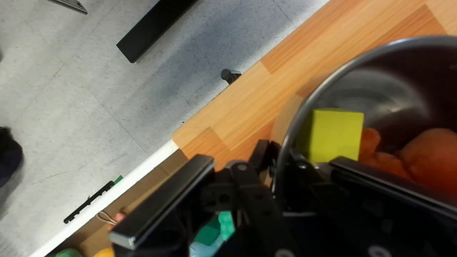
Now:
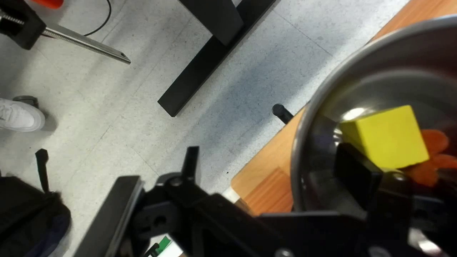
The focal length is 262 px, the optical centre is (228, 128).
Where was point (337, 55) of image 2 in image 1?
[295, 22]
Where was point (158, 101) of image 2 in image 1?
[117, 45]
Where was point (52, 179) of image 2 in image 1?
[1, 114]
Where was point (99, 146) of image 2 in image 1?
[51, 84]
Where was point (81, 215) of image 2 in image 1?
[34, 151]
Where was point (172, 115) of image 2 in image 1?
[132, 61]
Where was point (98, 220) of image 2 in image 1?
on the gripper
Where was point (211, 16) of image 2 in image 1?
out of view
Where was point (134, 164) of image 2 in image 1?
[90, 106]
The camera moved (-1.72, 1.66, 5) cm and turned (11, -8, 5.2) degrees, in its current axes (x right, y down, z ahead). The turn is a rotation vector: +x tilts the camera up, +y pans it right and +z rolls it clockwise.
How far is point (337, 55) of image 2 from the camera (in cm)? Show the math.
In image 1: (295, 22)
Lens distortion: small
Without the rotation = (295, 22) rotated by (-11, 8, -5.2) degrees = (323, 67)
Disparity in x = 323 − 337 = -14 px
Pixels from centre = 323 − 228 = 95 px
Depth = (focal length × move right − pixels from centre × move ahead) ÷ disparity = (262 × (-1.72) − 95 × 5) ÷ (-14) = (-450.64 − 475) ÷ (-14) = -925.64 ÷ (-14) = 66.1 cm
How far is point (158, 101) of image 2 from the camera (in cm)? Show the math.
In image 1: (117, 45)
Lens distortion: small
Without the rotation = (117, 45) rotated by (-11, 8, -5.2) degrees = (157, 108)
Disparity in y = 108 − 101 = 7 px, too small to triangulate
Estimated depth ≈ 79.5 cm
